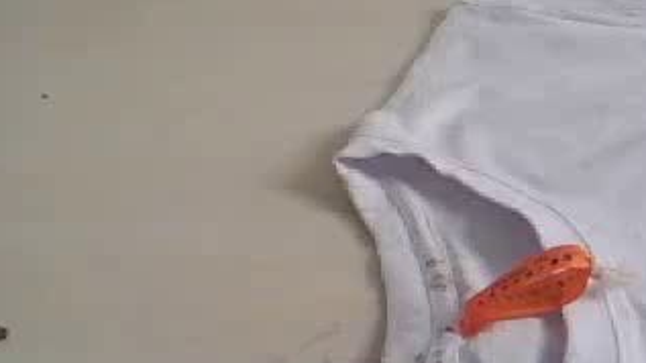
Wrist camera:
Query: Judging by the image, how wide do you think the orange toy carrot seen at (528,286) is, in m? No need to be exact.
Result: About 0.02 m
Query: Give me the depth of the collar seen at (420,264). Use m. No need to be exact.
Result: About 0.38 m
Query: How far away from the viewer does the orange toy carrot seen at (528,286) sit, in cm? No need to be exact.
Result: About 34 cm
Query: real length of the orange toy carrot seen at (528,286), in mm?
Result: About 52 mm
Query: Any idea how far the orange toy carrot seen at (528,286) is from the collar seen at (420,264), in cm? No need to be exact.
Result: About 5 cm
